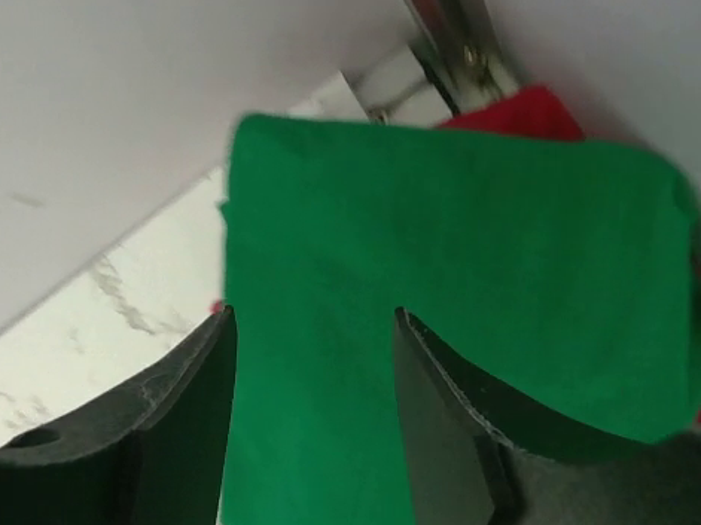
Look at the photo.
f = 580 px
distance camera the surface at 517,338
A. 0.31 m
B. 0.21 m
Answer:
B
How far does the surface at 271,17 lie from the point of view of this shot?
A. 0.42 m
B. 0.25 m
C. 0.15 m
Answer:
B
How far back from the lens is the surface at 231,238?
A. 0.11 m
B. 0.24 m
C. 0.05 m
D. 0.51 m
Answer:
B
